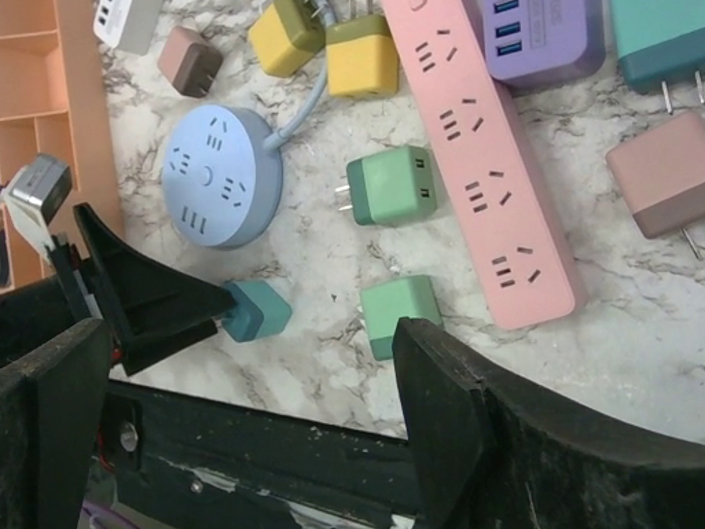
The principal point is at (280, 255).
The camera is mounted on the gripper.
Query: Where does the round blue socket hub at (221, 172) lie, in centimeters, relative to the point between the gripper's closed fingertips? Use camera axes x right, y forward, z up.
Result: -3.7, 29.4, 8.0
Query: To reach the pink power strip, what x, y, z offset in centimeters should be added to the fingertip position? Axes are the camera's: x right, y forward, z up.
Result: 11.5, 16.0, 6.4
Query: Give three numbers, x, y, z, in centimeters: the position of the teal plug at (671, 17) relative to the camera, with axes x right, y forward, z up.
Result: 16.8, 25.3, 10.3
